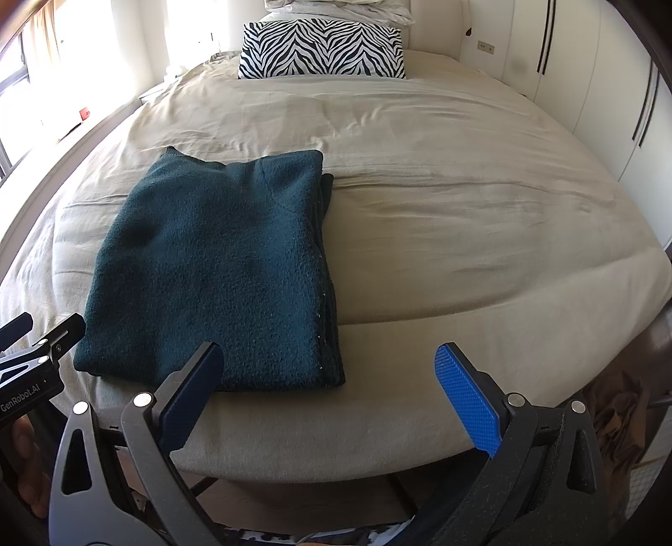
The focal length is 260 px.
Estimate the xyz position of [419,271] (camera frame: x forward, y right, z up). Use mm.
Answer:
(244, 90, 2)

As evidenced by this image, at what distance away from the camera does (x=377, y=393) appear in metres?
0.178

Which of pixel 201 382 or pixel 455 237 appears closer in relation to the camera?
pixel 201 382

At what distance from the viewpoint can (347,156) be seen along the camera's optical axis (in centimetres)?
35.7

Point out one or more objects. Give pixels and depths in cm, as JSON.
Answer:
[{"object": "bed", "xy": [462, 218], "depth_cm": 29.3}, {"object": "pillow", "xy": [320, 51], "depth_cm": 66.6}, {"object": "folded sweater", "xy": [214, 273], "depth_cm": 19.0}]

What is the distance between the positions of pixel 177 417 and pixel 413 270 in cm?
23.0

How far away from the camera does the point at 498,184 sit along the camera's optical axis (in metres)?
0.343

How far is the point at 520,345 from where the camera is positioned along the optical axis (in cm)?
19.5

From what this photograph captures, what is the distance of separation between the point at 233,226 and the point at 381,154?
0.263 metres

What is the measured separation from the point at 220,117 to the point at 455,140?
0.504 metres

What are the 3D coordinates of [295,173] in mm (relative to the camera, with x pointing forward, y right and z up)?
(263, -34, 108)

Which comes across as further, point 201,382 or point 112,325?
point 112,325

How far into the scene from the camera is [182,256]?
0.197 m

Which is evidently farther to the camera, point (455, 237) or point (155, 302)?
point (455, 237)

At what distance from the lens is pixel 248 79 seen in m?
0.696

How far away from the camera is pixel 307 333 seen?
16.0 centimetres

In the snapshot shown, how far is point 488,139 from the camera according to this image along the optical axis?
43.6 cm

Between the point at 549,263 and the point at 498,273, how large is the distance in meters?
0.111
